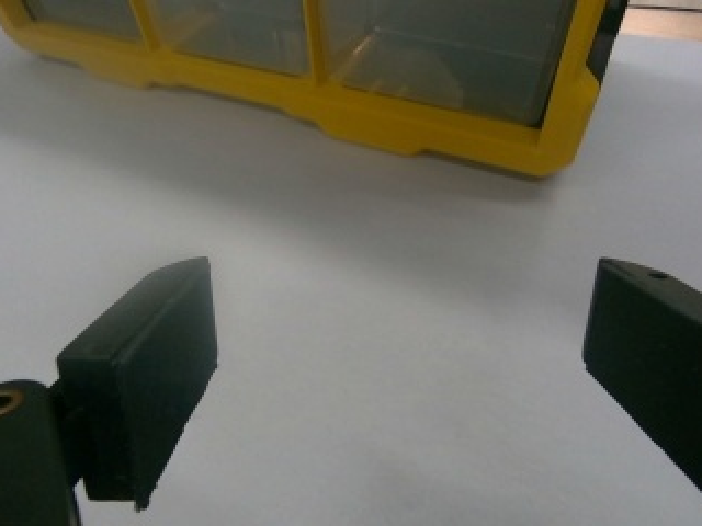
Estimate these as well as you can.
nearest pick (the surface at <174, 386>, the surface at <657, 69>):
the surface at <174, 386>
measured depth of the surface at <347, 417>:
16.7 centimetres
depth of the surface at <132, 187>:
25.4 centimetres
the surface at <242, 23> distance from viewpoint:
25.8 centimetres
depth to the surface at <233, 165>:
26.0 centimetres
line length the surface at <174, 386> to the surface at <657, 69>:
33.6 centimetres
measured depth of the surface at <575, 283>:
19.5 centimetres
